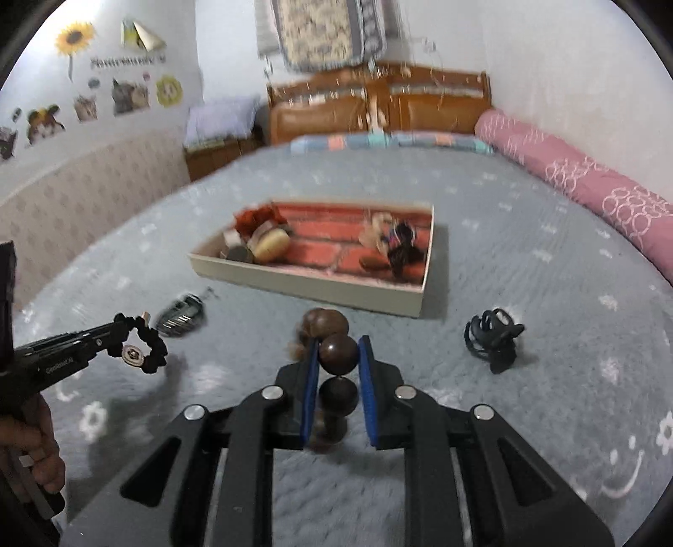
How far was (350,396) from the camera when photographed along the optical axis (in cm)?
10.1

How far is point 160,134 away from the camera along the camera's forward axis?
1446 mm

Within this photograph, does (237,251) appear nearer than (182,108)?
Yes

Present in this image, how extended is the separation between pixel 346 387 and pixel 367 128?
1.940 metres

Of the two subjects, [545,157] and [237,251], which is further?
[545,157]

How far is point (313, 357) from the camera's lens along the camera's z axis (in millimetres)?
101

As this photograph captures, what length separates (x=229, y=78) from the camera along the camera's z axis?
1.689 metres

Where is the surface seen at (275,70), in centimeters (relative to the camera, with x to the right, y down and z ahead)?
(-51.8, -172.9, 161.7)

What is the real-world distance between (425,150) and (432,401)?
139.6 cm

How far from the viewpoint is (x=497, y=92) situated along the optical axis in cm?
126.4

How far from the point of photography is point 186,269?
375 millimetres

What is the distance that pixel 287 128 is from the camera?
69.47 inches

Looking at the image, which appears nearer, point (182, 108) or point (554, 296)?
point (554, 296)

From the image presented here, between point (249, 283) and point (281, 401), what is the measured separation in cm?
26.3

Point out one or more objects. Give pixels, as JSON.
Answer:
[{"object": "brown wooden bead bracelet", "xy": [339, 354]}]

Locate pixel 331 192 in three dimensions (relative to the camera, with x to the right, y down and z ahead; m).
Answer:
(-0.014, -0.209, 0.629)

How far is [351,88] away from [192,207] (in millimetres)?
1637

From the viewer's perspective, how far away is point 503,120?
1151 mm
